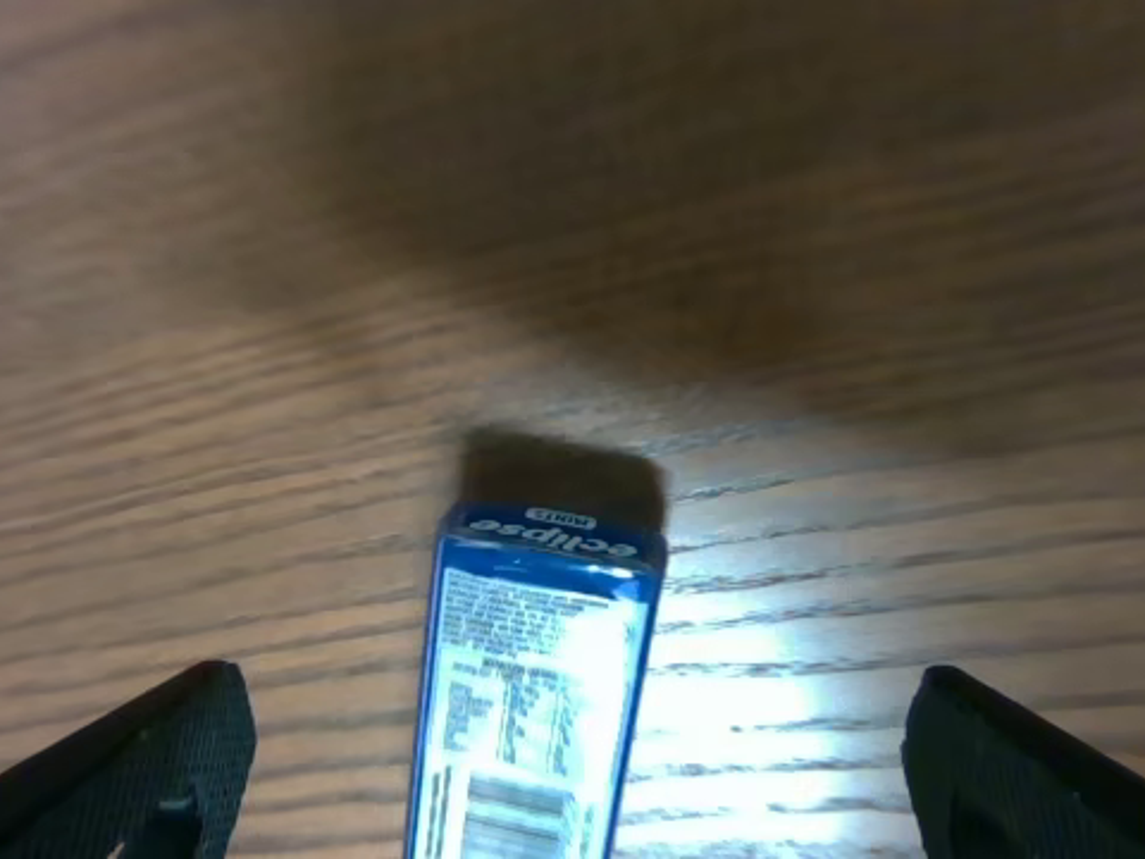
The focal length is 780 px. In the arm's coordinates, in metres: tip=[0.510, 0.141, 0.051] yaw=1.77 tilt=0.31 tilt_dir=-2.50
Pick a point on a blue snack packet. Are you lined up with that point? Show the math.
Blue snack packet: pixel (547, 573)
Spot straight below the gripper: (593, 601)
Error right in the image ≈ -0.007 m
Error up in the image ≈ 0.005 m
Image right, in the arm's axes = (cos(yaw), sin(yaw)) = (cos(1.77), sin(1.77)) = (-0.198, 0.980)
Image up, in the arm's axes = (-sin(yaw), cos(yaw)) = (-0.980, -0.198)
Move = error right × image right + error up × image up = -0.007 × (-0.198, 0.980) + 0.005 × (-0.980, -0.198) = (-0.004, -0.008) m
Target = tip + move = (0.510, 0.141) + (-0.004, -0.008) = (0.506, 0.133) m
Length of the move = √((-0.004)² + (-0.008)²) = 0.009 m
Lined up (within 0.02 m)? 0.009 < 0.02, so yes
